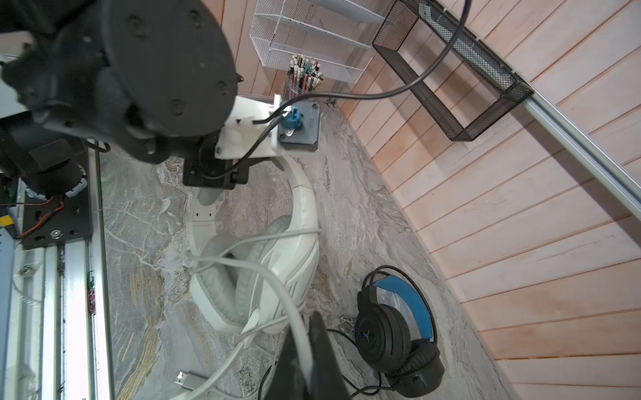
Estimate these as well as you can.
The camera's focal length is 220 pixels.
[request] Need to know how much deeper the point at (x=363, y=246) is than the black headphones located at (x=391, y=332). I need it in millimetres.
[reply] approximately 195 mm
[request] What's the straight distance from the black headphones located at (x=391, y=332) over to the point at (x=363, y=246)? I need it in millimetres.
[reply] approximately 215 mm
[request] Looking at this photo, what's the depth of the point at (x=424, y=301)? I need it in millimetres.
[reply] approximately 508 mm
[request] Camera-to-point at (x=532, y=132) range? I need it in millimetres.
[reply] approximately 480 mm
